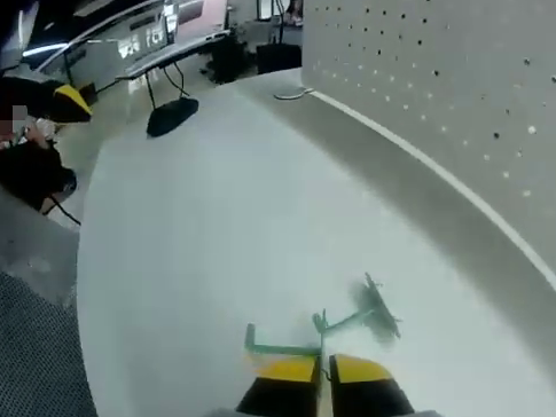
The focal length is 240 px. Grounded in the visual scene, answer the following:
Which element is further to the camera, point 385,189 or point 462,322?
point 385,189

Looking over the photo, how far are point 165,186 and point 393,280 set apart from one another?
23.5cm

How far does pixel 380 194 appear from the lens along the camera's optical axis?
200mm

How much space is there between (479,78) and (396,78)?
98 millimetres

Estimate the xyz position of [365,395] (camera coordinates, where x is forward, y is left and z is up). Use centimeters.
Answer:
(5.8, -2.6, -6.1)

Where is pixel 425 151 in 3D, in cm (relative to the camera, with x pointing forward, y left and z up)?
(21.9, -15.3, 6.6)

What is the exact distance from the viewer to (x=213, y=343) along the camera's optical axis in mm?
129

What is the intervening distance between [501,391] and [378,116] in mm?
304

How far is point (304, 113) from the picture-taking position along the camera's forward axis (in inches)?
12.60

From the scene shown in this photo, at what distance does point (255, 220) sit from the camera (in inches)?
7.60

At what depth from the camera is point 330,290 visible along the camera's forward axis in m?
0.145

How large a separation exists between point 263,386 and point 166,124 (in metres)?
0.374

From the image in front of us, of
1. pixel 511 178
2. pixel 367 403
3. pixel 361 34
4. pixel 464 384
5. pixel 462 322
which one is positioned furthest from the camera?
pixel 361 34

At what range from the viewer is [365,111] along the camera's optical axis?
282 mm

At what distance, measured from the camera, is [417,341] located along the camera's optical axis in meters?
0.111

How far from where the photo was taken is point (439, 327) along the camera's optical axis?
114 millimetres

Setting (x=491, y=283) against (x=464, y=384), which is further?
(x=491, y=283)

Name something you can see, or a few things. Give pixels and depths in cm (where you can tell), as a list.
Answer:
- pegboard [515, 86]
- white table [204, 258]: 17.4 cm
